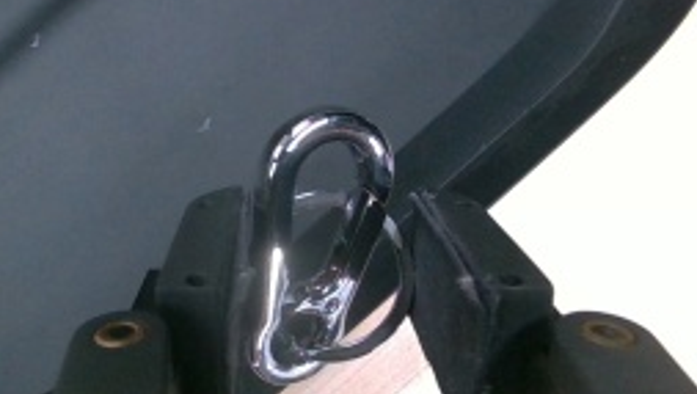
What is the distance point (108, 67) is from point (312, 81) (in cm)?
5.4

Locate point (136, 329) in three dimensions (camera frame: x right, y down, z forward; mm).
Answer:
(-26, 16, 70)

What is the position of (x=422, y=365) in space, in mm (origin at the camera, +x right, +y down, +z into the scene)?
(21, 50, 180)

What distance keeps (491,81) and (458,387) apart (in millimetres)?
111

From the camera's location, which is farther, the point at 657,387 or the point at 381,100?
the point at 381,100

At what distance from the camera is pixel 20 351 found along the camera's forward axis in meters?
0.151

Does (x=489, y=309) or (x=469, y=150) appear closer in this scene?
(x=489, y=309)

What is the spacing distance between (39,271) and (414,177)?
0.106 metres

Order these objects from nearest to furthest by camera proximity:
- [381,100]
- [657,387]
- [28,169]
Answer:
[657,387] → [28,169] → [381,100]

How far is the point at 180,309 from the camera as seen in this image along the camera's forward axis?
7.3 cm

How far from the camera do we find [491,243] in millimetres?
90

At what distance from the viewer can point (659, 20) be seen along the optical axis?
0.546 feet

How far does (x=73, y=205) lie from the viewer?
0.495 feet

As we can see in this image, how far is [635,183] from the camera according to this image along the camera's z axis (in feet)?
0.632

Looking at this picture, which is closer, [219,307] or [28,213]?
[219,307]

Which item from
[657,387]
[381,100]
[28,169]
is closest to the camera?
[657,387]

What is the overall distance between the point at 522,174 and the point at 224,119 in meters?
0.078

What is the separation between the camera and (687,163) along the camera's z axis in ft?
0.645

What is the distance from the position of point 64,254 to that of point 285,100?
7.2cm

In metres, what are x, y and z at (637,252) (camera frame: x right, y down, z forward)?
(0.088, 0.017, 0.195)

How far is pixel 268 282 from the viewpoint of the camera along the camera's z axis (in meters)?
0.101

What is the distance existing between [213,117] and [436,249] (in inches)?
3.38

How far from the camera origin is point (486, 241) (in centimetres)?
9.0
